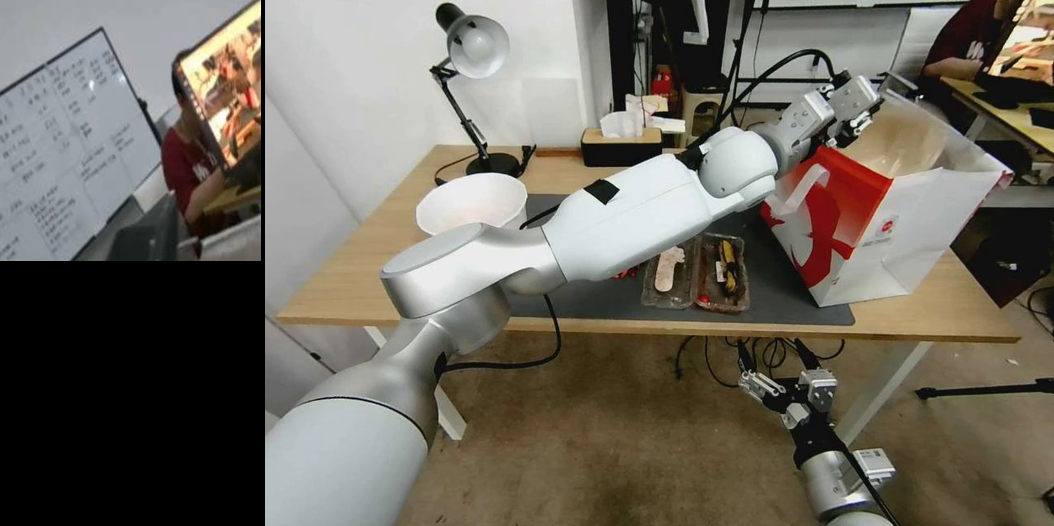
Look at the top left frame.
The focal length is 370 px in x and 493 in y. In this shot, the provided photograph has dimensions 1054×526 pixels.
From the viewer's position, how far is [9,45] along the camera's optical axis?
232.6cm

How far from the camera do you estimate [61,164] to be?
91.54 inches

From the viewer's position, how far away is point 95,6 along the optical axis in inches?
100.71

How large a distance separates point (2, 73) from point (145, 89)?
87.0cm

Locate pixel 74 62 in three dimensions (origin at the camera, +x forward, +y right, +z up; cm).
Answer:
(245.9, -33.2, 30.6)

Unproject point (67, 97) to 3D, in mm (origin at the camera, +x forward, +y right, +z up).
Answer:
(2408, -364, 144)

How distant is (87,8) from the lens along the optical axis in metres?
2.536

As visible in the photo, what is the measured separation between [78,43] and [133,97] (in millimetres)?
423

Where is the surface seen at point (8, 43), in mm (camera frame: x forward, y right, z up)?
(2325, -669, 360)

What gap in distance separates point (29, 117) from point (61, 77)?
0.893 ft

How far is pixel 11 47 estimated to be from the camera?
2330 millimetres

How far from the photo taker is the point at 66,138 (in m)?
2.364

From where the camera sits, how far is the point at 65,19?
8.108 ft

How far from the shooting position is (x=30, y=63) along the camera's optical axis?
2356mm

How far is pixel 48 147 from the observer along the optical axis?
2.313 m
